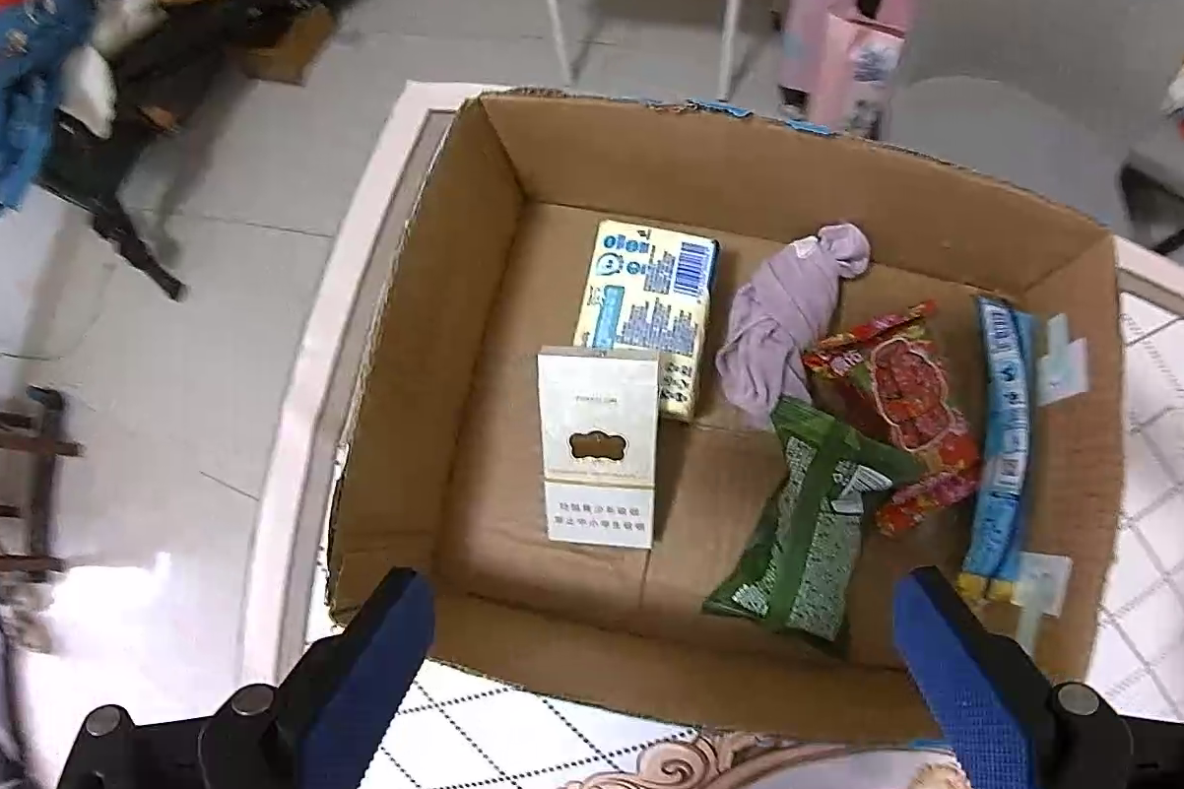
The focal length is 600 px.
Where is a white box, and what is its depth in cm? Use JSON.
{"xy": [600, 460], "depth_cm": 28.6}
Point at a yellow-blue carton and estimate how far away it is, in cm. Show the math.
Pixel: (652, 312)
Endpoints: (581, 306), (707, 331)
Apparent size = √((707 - 581)² + (331 - 306)²) = 128 px
Physical size ≈ 6.3 cm
Distance from the camera = focal length × physical size / apparent size = 600 × 6.3 / 128 = 29.5 cm
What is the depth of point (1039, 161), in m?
0.668
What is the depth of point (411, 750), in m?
0.311
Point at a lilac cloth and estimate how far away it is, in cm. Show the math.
Pixel: (795, 312)
Endpoints: (733, 296), (825, 335)
Apparent size = √((825 - 733)² + (335 - 296)²) = 100 px
Physical size ≈ 5.5 cm
Distance from the camera = focal length × physical size / apparent size = 600 × 5.5 / 100 = 33.0 cm
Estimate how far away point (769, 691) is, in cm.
24.6
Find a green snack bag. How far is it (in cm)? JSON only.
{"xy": [805, 539], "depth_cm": 26.7}
